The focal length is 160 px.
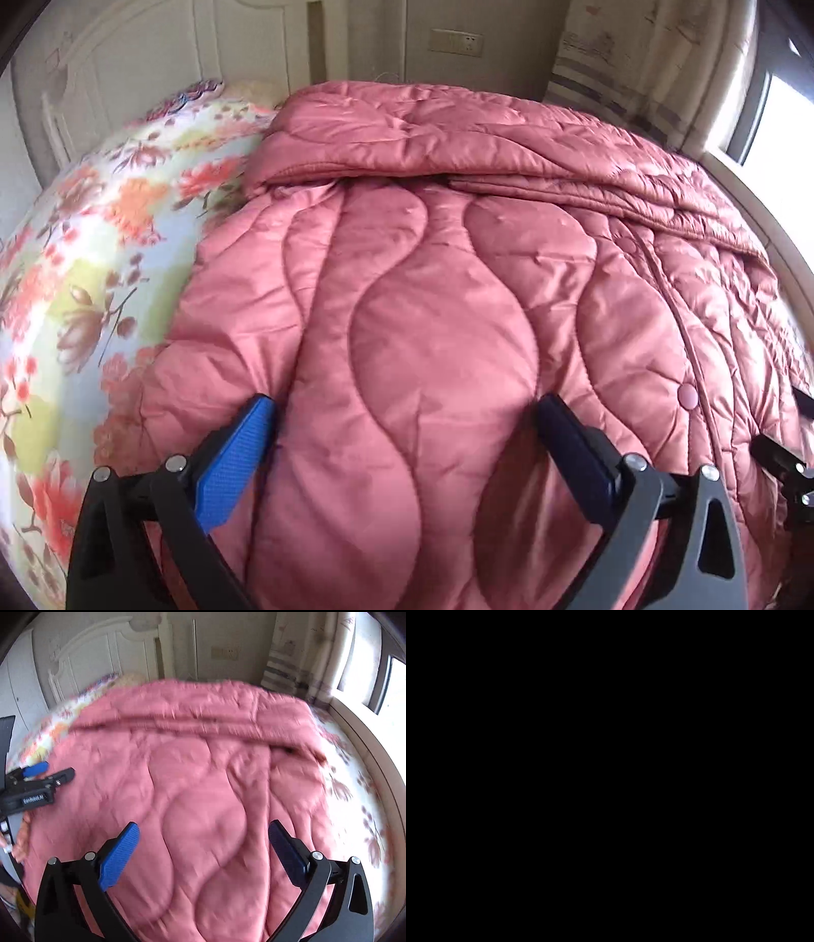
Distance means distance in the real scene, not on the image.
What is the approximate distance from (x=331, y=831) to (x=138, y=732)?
28.7 centimetres

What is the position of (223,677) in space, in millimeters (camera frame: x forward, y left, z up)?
(909, -140, 711)

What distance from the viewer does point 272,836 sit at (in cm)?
10.1

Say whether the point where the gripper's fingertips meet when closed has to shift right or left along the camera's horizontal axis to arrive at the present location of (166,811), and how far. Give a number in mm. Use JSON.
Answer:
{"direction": "left", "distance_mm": 35}

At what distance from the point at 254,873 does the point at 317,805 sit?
3.90 inches

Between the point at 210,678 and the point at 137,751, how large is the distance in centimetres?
100.3

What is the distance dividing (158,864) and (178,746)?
5.42 inches

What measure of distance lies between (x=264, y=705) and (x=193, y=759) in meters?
0.171

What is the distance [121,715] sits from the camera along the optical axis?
8.51 inches

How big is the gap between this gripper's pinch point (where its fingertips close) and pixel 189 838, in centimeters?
1.9

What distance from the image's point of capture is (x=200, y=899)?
0.303 feet

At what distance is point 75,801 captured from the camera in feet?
0.470

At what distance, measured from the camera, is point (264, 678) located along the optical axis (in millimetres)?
659

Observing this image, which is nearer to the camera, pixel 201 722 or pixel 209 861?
pixel 209 861

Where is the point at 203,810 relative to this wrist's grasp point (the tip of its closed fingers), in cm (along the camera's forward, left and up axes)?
(1.1, 0.2, 0.9)

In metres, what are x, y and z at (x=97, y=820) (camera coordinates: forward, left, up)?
(0.131, 0.111, -0.042)

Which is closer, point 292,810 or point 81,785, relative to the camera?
point 292,810

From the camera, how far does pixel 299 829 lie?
0.121 meters

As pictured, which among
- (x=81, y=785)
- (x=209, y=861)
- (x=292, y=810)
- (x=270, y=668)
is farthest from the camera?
(x=270, y=668)

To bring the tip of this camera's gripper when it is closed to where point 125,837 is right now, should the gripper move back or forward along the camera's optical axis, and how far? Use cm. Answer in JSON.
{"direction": "back", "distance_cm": 4.5}

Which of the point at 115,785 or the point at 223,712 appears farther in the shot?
the point at 223,712

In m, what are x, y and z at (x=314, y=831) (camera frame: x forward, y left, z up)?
(0.118, -0.108, -0.050)

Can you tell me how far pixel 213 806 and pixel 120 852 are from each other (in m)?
0.091

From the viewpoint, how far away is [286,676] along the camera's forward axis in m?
0.561

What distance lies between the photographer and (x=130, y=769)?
17.2cm

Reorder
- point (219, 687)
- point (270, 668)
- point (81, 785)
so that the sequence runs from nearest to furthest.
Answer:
point (81, 785) → point (219, 687) → point (270, 668)

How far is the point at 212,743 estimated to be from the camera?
19.4 cm
